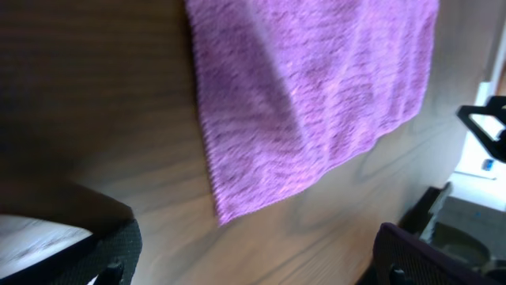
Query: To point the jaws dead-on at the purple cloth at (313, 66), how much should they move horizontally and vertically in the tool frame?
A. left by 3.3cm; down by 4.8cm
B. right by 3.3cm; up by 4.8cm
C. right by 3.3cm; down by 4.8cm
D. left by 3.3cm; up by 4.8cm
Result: B. right by 3.3cm; up by 4.8cm
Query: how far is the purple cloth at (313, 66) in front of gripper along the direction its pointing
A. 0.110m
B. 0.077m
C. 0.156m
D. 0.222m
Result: B. 0.077m
